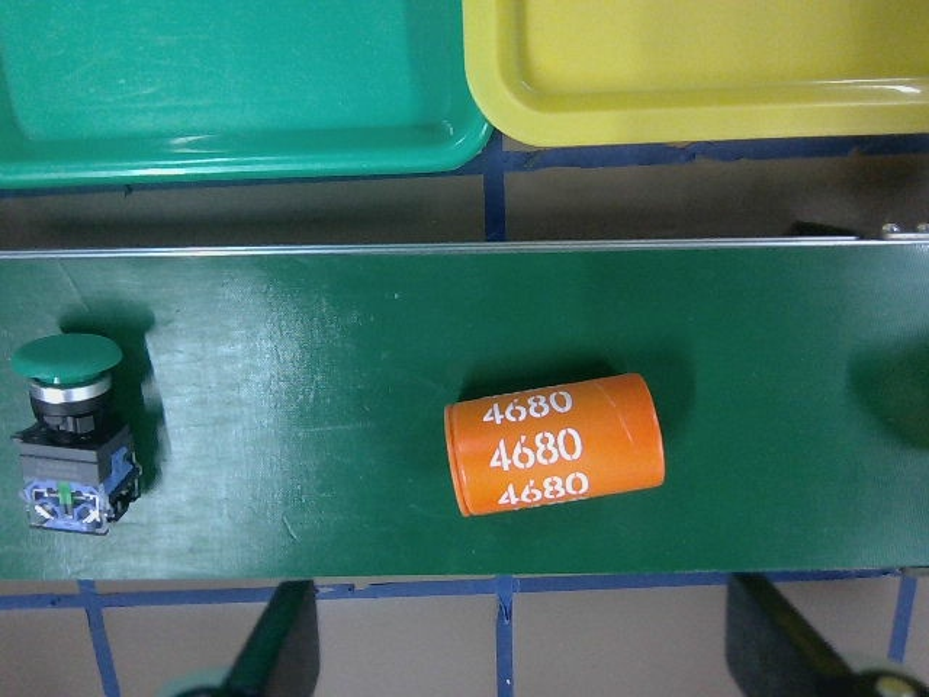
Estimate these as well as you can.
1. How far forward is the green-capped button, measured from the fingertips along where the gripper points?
4 inches
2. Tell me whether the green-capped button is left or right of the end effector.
left
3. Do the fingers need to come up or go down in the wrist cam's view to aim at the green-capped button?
up
